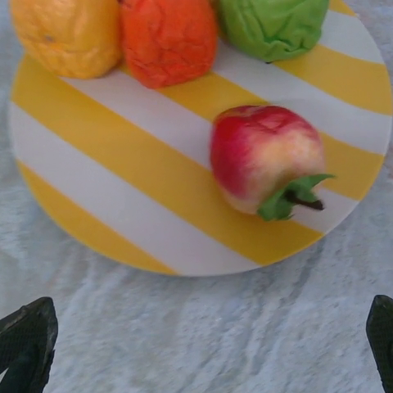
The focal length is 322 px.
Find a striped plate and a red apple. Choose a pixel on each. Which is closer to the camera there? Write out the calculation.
Striped plate: at (105, 204), depth ≈ 19.3 cm
Red apple: at (267, 159), depth ≈ 15.1 cm
Comparison: 15.1 < 19.3
Closer to the camera: red apple
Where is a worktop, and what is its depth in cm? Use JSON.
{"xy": [187, 328], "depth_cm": 17.7}
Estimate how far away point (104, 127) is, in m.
0.211
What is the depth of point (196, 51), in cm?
18.3
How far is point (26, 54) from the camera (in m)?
0.222
